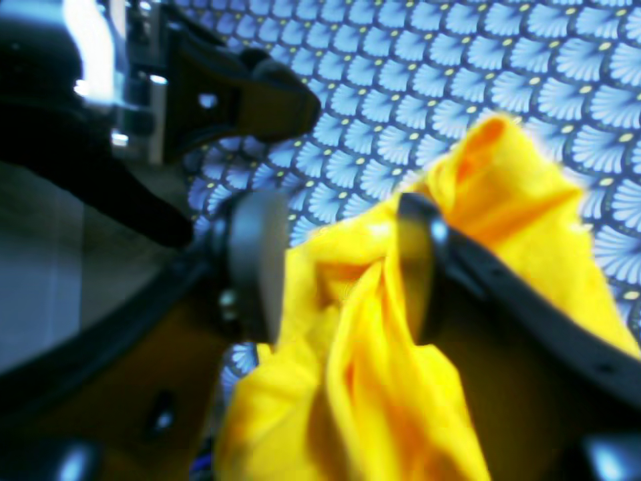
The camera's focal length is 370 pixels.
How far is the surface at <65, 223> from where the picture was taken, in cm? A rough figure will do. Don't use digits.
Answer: one hundred forty-two centimetres
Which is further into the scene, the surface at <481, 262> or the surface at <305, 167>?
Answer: the surface at <305, 167>
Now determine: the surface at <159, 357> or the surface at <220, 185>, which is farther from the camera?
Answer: the surface at <220, 185>
